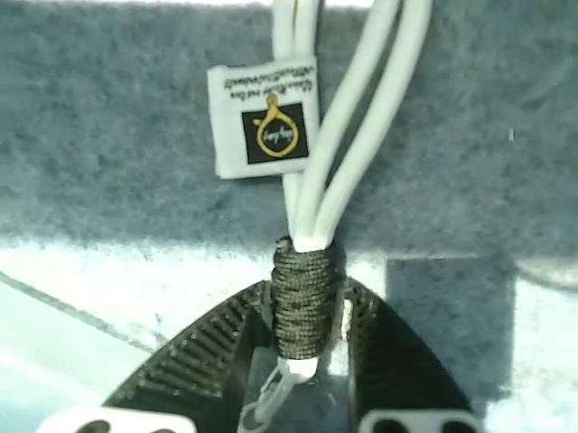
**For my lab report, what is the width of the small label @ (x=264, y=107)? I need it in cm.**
I'd say 2.9 centimeters.

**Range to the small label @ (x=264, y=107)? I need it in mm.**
It's 107 millimeters away.

